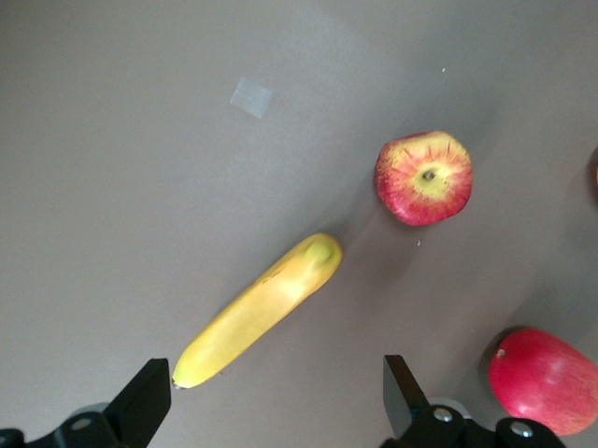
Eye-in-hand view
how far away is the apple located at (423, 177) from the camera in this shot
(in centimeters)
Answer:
25.3 centimeters
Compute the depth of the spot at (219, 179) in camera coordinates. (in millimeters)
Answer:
314 millimeters
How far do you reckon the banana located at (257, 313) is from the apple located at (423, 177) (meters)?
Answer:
0.162 meters
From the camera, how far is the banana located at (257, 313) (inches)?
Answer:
11.3 inches
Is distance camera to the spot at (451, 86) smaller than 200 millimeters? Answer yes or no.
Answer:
no
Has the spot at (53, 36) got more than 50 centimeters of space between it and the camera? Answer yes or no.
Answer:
no
